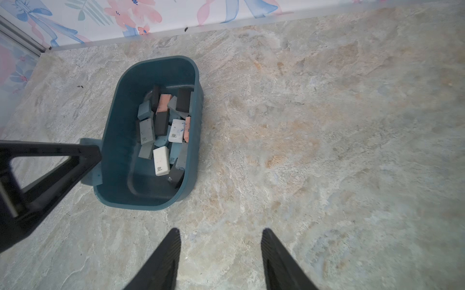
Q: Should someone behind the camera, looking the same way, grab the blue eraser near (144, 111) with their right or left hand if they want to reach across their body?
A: Right.
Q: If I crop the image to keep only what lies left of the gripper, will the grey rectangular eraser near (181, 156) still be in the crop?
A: Yes.
